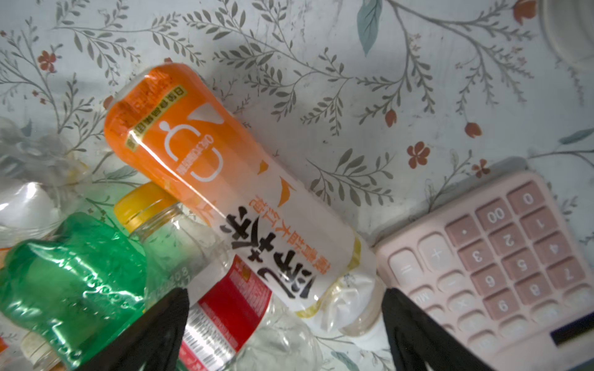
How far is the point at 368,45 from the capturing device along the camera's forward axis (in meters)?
0.138

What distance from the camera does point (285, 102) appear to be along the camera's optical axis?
144mm

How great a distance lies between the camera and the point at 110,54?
0.467 ft

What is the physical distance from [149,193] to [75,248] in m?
0.061

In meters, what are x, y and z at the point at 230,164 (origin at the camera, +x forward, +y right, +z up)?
(0.101, -0.027, 0.008)

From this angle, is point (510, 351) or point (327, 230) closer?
point (327, 230)

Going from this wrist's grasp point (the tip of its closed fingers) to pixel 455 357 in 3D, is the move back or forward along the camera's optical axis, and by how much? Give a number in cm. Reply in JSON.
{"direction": "back", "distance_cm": 3.7}

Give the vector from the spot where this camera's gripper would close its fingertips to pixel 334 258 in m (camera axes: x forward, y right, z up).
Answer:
(0.012, 0.025, 0.013)

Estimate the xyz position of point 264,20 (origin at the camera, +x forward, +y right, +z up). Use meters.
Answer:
(0.137, -0.015, 0.100)

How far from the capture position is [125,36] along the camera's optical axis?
0.141 meters

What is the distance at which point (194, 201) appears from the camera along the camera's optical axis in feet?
0.341

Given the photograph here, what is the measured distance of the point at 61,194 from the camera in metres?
0.156

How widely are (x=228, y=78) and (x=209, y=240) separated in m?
0.101

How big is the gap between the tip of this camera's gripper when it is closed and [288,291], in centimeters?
1.5

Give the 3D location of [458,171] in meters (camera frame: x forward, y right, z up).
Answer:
(0.147, 0.122, 0.007)

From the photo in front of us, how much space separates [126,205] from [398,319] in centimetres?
13.8

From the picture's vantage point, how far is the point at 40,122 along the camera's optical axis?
14.9cm

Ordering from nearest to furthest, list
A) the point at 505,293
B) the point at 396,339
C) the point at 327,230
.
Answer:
the point at 396,339
the point at 327,230
the point at 505,293

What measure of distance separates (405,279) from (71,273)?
209 mm

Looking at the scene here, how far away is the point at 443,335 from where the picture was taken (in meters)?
0.065

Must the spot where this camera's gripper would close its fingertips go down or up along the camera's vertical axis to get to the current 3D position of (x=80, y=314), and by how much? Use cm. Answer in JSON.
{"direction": "down", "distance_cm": 2.5}

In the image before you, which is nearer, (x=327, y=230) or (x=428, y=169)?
(x=327, y=230)

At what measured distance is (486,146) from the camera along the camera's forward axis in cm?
14.4

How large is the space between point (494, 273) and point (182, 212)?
0.203m

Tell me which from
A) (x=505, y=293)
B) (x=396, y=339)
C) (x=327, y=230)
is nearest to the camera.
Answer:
(x=396, y=339)

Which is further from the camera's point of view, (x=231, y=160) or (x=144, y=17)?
(x=144, y=17)
